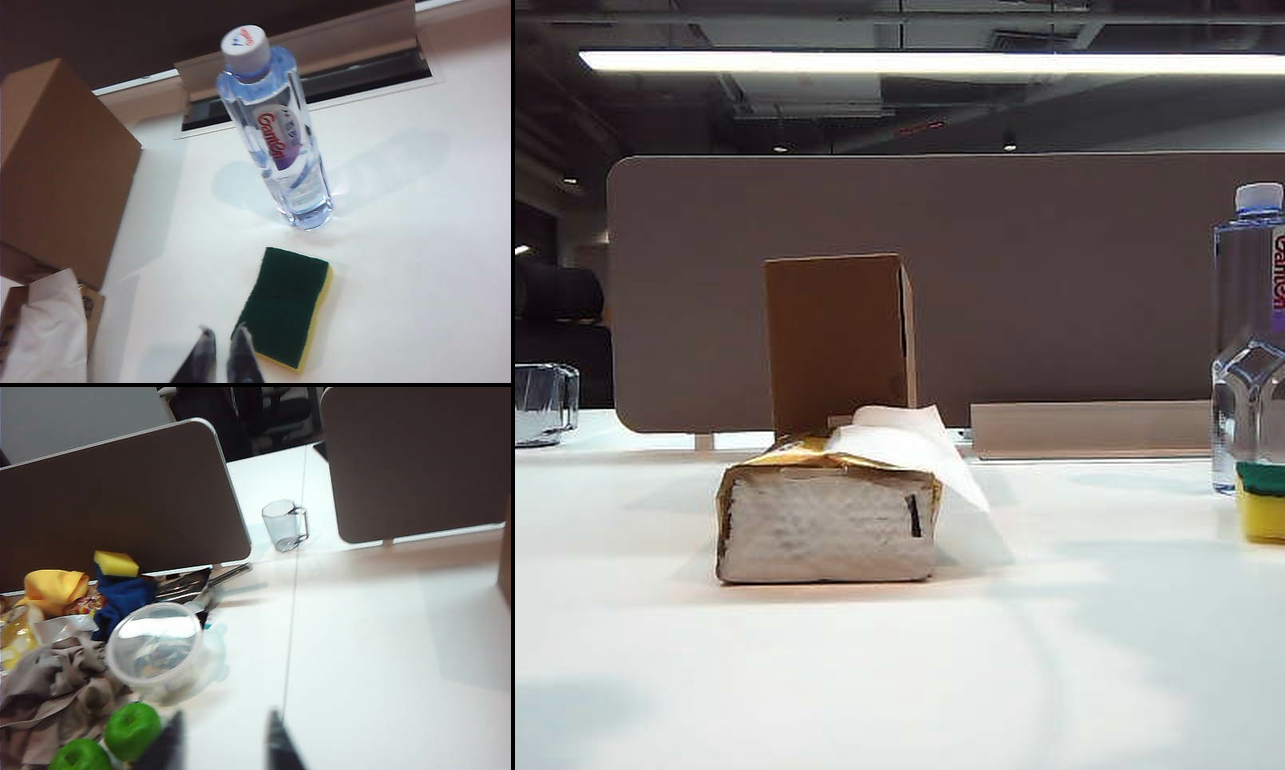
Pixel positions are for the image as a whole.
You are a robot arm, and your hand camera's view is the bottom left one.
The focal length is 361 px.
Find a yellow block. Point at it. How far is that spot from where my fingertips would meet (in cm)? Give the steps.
Where the fingertips would meet: at (227, 724), depth ≈ 9.5 cm
Yellow block: at (116, 561), depth ≈ 81.9 cm
Forward = object depth − fingertip depth = 81.9 − 9.5 = 72.4 cm
Right of the fingertips ≈ -32.0 cm
Down from the fingertips ≈ -7.7 cm
Distance = √(forward² + right² + down²) = √(72.4² + (-32.0)² + (-7.7)²) = 79.5 cm
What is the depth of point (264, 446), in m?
2.80
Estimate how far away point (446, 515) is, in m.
0.73
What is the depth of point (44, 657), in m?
0.59
